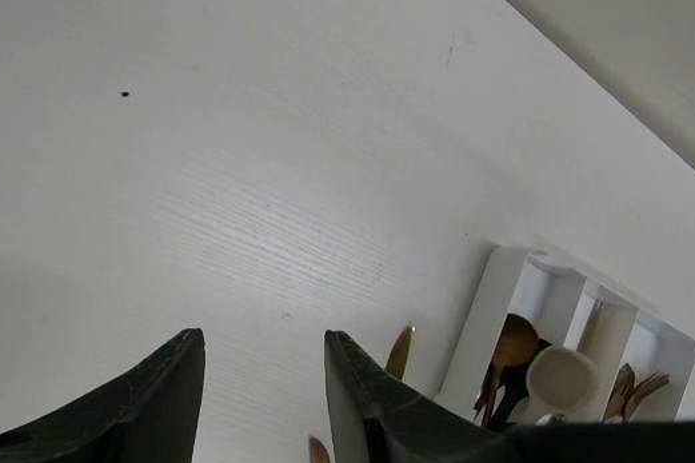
Operator: Going 0.2 meters along the direction the fingers point: short of the gold knife at (320, 462) still? Return a boolean.
Robot: false
Operator: By how much, and which way, is the gold knife at (320, 462) off to the side of the gripper? Give it in m. Answer in a sentence.
Robot: It's 0.036 meters right.
Operator: With 0.3 meters more along my pointing direction, would I still be short of the white tray at (546, 288)? Return a boolean.
Robot: false
